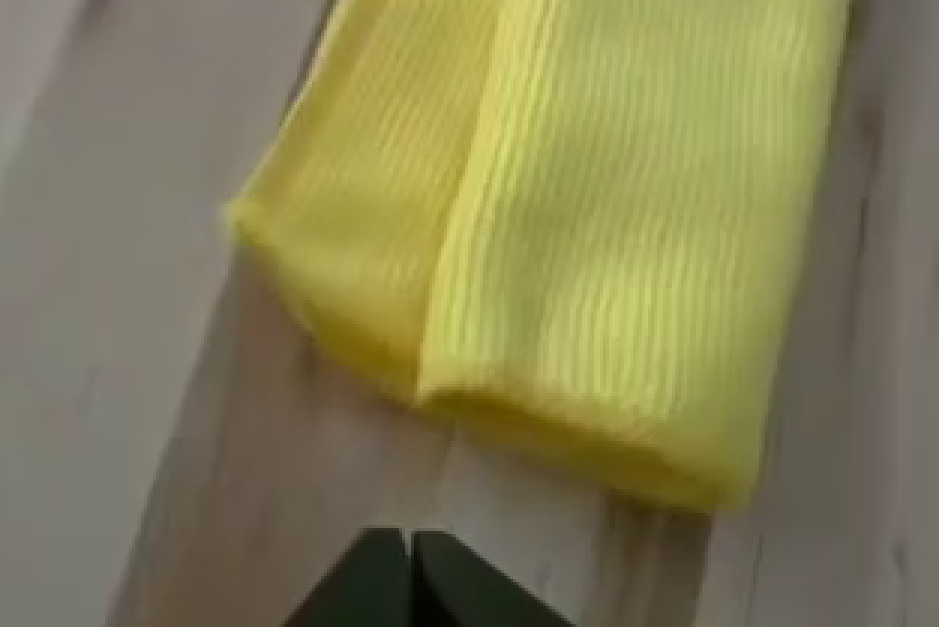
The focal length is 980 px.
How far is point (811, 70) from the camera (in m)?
0.157
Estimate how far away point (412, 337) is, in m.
0.150
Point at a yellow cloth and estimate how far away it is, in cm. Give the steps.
Pixel: (517, 217)
Edge pixels: (303, 88), (812, 191)
Apparent size = sqrt((812 - 303)**2 + (191 - 88)**2) = 519 px
Actual size ~ 8.2 cm
Distance from the camera = focal length * actual size / apparent size = 980 * 8.2 / 519 = 15.5 cm
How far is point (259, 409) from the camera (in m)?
0.164
